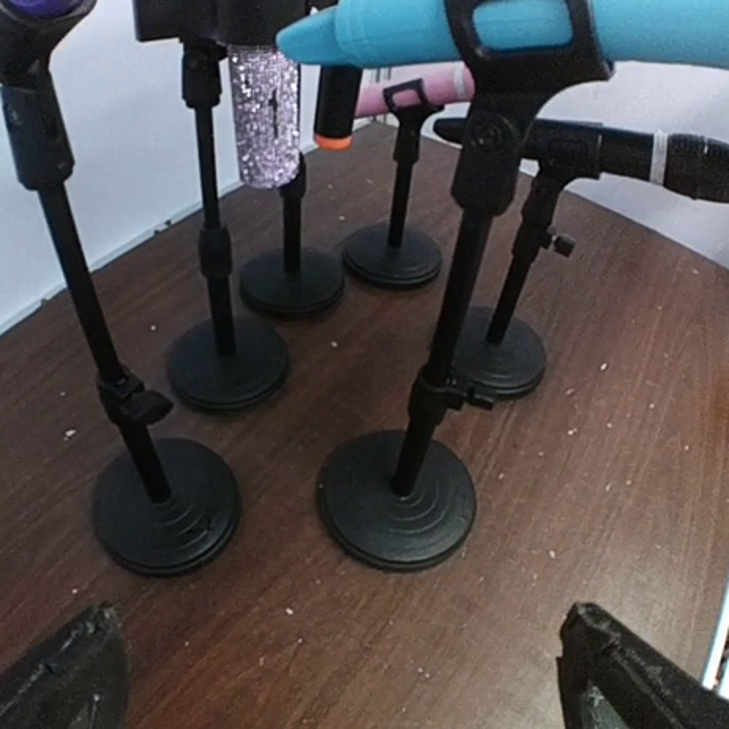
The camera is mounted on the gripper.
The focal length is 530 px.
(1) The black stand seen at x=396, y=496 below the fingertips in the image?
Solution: No
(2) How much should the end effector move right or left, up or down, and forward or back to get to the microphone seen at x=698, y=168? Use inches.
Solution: Right by 8.9 inches, up by 3.6 inches, forward by 9.4 inches
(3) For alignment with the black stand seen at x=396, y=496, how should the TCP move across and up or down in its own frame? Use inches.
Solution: Right by 1.5 inches, down by 5.9 inches
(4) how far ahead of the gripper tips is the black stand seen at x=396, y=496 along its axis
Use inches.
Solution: 9.3 inches
